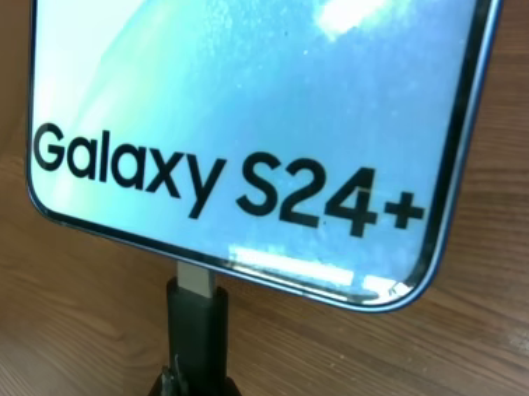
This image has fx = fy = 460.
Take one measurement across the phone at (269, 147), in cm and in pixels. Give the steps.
True size ≈ 7.2 cm
Endpoints: (28, 147), (466, 147)
Apparent size = 466 − 28 = 438 px
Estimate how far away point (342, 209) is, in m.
0.07
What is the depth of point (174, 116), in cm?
7.2
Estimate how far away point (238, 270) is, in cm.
7.2
